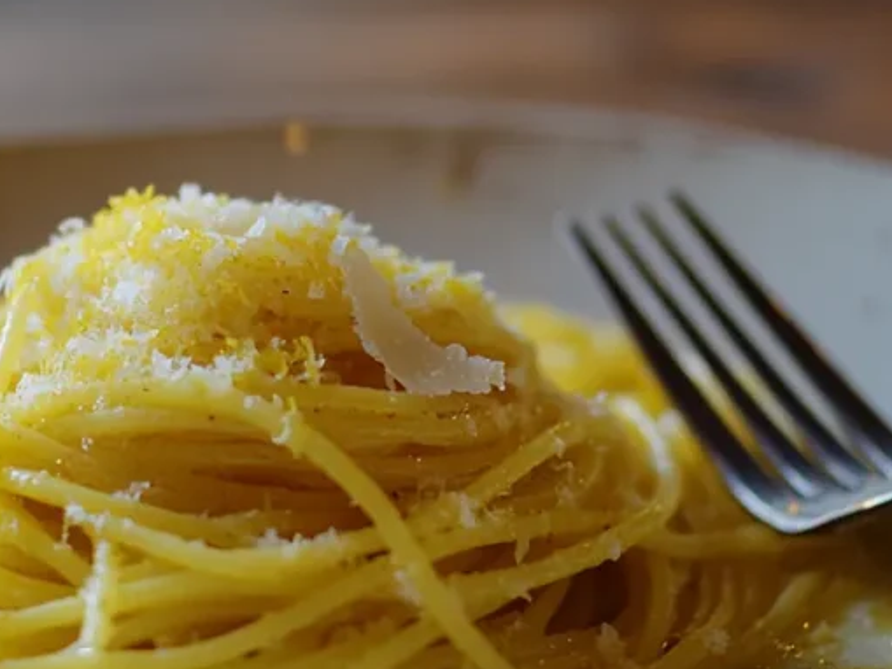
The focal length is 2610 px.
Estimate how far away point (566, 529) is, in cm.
29.9
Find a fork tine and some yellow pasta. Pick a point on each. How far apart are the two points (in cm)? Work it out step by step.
Fork tine: pixel (682, 384), depth ≈ 33.3 cm
Yellow pasta: pixel (223, 547), depth ≈ 28.6 cm
Offset in the image plane ≈ 5.8 cm
Depth offset = 33.3 − 28.6 = 4.7 cm
Total distance = √(offset in the image plane² + depth offset²) = √(5.8² + 4.7²) = 7.5 cm
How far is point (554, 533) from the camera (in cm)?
29.9
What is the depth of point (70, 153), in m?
0.388
